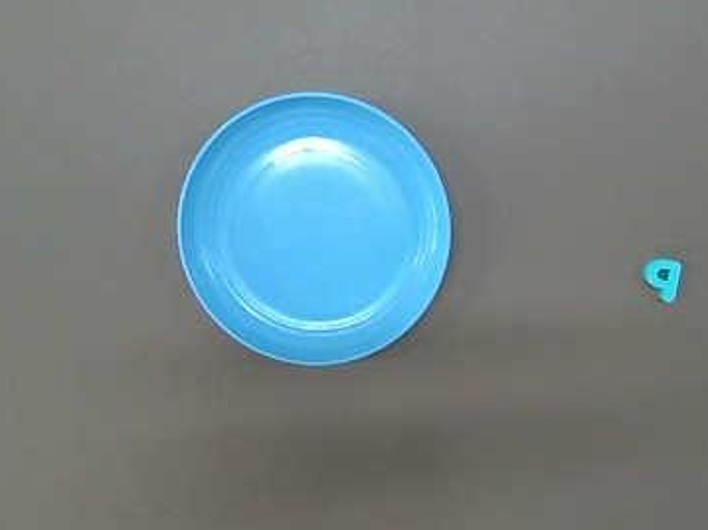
Q1. Compute the norm of the vector from the blue plate @ column 313, row 228 to the spot at column 256, row 109. [cm]
A1. ~9.5 centimetres

Q2. Compute the norm of the vector from the spot at column 258, row 461 to the spot at column 86, row 123. [cm]
A2. ~29.0 centimetres

Q3. Compute the norm of the vector from the spot at column 28, row 493 to the spot at column 509, row 368. [cm]
A3. ~39.9 centimetres

Q4. Compute the norm of the vector from the spot at column 28, row 10 to the spot at column 358, row 18. [cm]
A4. ~24.0 centimetres

Q5. What's the depth of the spot at column 258, row 461 in this frame (cm)?
A5. ~60.7 centimetres

Q6. Give me the range from the camera to the blue plate @ column 313, row 228. [cm]
A6. ~57.5 centimetres

Q7. Could you estimate how far the spot at column 256, row 109 is from the camera (cm)?
A7. ~54.4 centimetres

